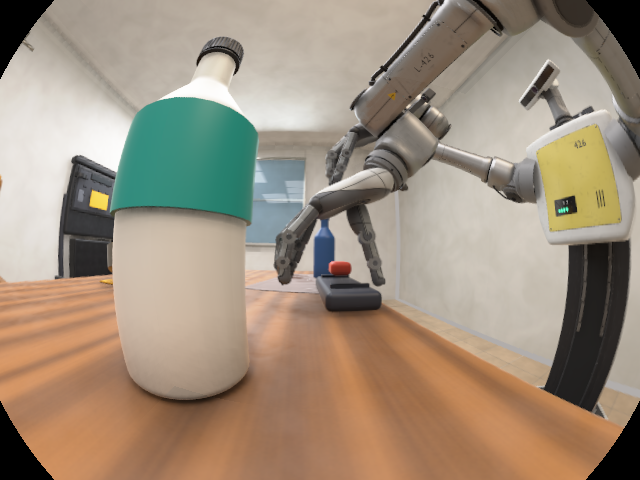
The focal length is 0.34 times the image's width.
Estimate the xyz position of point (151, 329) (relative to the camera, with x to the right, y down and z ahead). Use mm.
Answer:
(-66, 35, 61)

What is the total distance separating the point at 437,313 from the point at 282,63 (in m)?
3.401

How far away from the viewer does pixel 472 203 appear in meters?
1.822

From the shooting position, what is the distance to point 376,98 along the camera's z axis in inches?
9.48

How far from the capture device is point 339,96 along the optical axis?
87.42 inches

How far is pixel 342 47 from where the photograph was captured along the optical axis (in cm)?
144.2

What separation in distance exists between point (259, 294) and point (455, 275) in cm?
242.3

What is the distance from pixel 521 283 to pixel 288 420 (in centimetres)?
198.7

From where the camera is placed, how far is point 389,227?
358.8 centimetres

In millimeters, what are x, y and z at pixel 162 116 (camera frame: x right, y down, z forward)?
(-67, -52, 63)

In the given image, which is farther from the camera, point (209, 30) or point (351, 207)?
point (209, 30)

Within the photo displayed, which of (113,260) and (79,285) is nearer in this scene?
(113,260)

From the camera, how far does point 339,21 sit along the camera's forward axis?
3.709ft

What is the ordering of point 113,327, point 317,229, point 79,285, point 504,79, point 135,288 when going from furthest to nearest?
point 317,229, point 504,79, point 79,285, point 113,327, point 135,288

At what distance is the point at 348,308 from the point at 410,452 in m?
0.197

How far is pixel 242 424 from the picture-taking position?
59mm

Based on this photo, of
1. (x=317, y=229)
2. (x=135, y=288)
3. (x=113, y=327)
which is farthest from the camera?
(x=317, y=229)

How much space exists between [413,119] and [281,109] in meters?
2.800

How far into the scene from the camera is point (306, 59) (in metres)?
1.614

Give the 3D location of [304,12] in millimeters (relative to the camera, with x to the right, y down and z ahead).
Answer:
(-125, -1829, 1035)

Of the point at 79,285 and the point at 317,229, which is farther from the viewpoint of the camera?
the point at 317,229

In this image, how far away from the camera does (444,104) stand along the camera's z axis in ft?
6.693

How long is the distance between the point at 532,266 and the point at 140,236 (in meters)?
1.983
